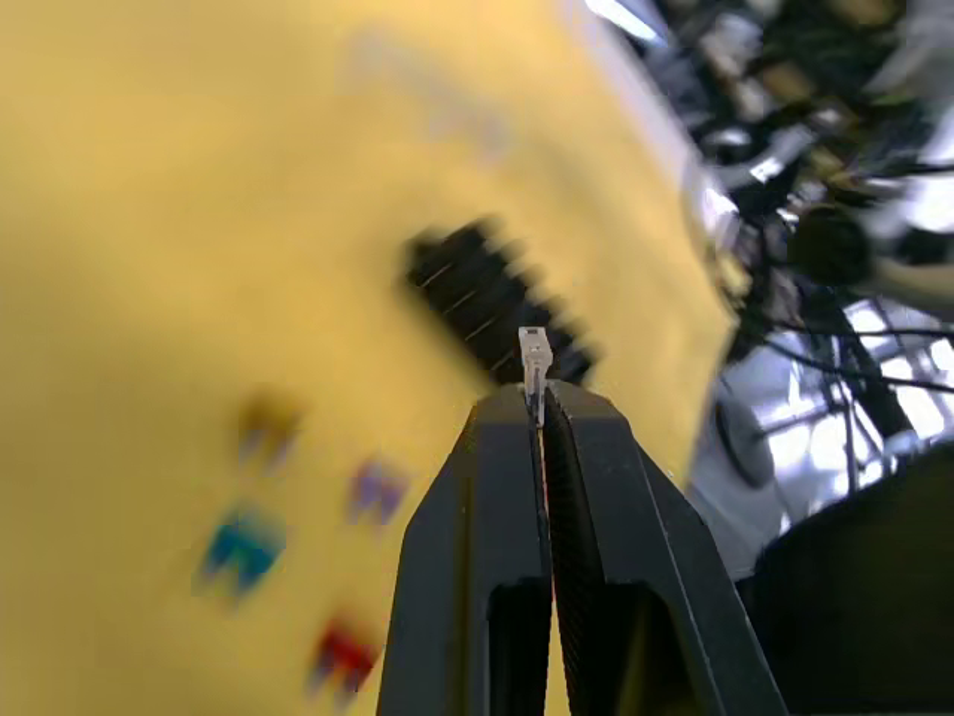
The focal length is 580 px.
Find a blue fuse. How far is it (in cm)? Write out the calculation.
Location: (246, 545)
Edges: (214, 540), (270, 567)
Size in the image = √((270 − 214)² + (567 − 540)²) = 62 px
Physical size ≈ 1.8 cm
Distance = focal length × physical size / size in the image = 580 × 1.8 / 62 = 16.8 cm
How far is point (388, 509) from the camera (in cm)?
20.9
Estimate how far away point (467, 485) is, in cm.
6.9
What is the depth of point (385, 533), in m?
0.204
